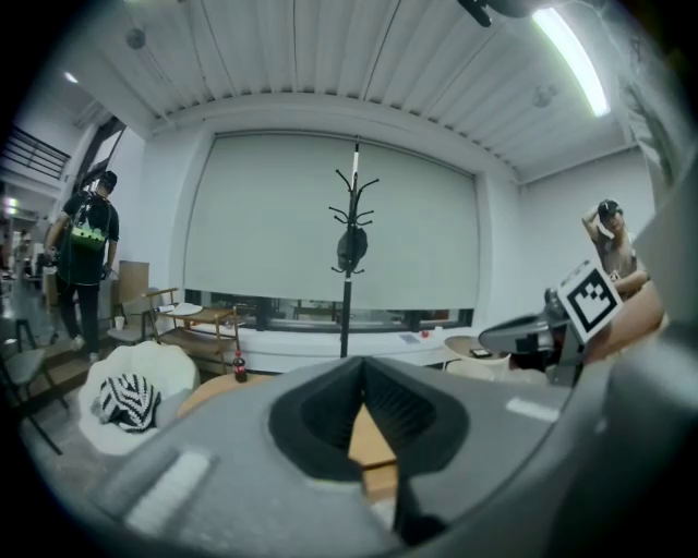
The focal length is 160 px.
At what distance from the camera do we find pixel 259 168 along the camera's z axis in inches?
50.96

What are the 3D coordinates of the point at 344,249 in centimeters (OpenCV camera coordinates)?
(-6.4, -16.8, 105.5)

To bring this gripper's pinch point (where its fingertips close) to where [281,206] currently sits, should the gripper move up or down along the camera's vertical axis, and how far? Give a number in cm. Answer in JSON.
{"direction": "up", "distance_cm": 67.6}

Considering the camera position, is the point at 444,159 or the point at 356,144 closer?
the point at 356,144

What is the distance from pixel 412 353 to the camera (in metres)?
1.447

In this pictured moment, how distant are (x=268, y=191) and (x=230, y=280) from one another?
897 millimetres

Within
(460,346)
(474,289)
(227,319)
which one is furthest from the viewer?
(474,289)

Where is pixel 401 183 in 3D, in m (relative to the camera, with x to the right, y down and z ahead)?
(0.502, -0.961, 1.562)

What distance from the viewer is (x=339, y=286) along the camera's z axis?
4.897 ft

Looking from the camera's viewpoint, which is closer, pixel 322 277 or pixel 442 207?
pixel 322 277

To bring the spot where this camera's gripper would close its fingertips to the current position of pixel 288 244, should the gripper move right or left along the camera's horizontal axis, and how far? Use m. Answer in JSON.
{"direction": "left", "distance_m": 0.589}

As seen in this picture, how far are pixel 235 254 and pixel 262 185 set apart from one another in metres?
0.688

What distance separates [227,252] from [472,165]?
2.944 meters

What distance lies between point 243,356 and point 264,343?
0.243 meters

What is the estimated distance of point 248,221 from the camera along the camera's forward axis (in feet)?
4.288

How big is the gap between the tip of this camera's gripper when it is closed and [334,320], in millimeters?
1606

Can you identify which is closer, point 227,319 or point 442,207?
point 227,319

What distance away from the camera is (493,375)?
1.018 meters

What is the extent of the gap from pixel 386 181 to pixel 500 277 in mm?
1774

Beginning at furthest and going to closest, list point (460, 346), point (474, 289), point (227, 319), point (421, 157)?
point (474, 289), point (421, 157), point (227, 319), point (460, 346)

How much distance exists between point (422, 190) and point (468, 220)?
0.723 metres

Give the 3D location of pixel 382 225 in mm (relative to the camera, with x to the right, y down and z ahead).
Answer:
(273, -484, 1541)

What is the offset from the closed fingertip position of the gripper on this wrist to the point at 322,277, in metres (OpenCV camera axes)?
(-0.293, -0.031, 1.349)

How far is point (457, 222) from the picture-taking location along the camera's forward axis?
1.706 meters

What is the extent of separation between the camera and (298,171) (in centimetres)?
137.1

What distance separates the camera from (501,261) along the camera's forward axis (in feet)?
5.365

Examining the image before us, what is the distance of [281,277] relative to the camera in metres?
1.389
